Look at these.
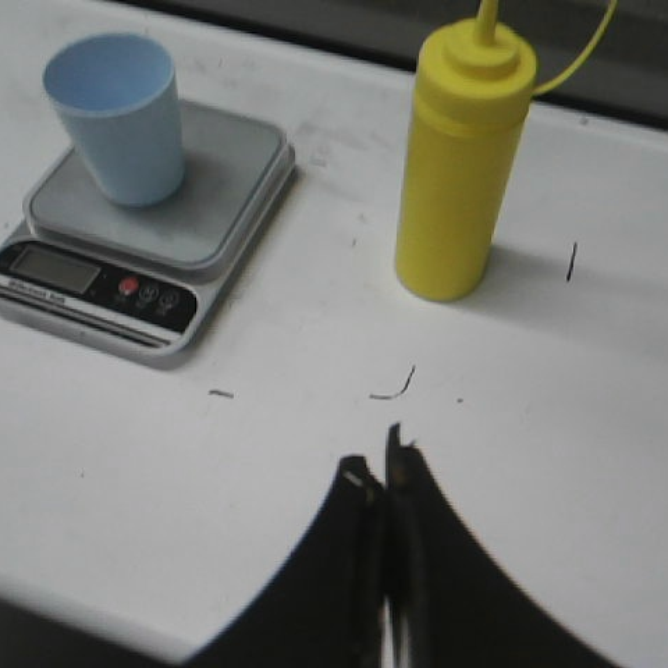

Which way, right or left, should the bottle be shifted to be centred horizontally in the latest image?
Left
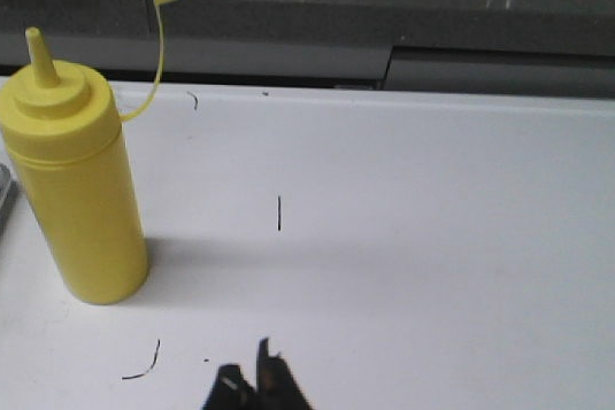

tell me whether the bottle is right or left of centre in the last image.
Left
